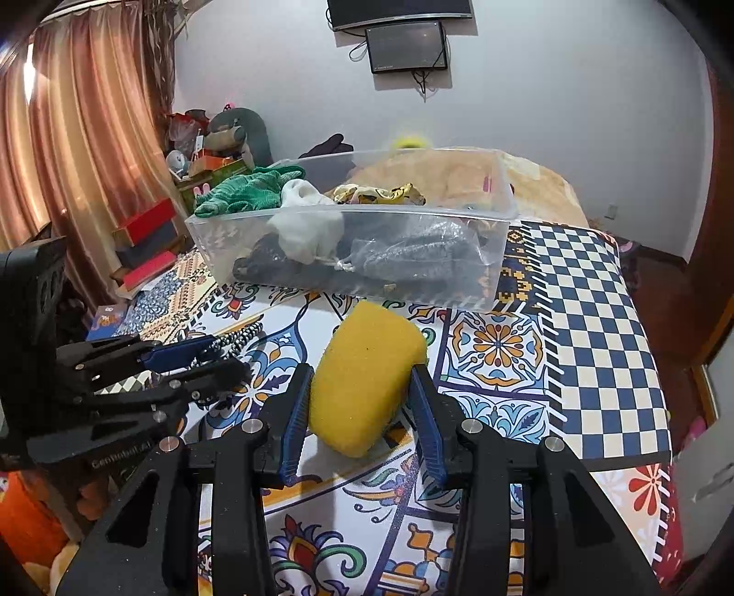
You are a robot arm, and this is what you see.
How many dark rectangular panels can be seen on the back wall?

There are two dark panels on the back wall.

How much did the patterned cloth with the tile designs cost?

Can't tell from the photo

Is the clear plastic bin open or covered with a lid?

Open, with no lid on

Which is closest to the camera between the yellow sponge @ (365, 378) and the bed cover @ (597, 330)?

yellow sponge

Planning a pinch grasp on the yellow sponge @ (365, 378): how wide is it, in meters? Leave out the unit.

0.038

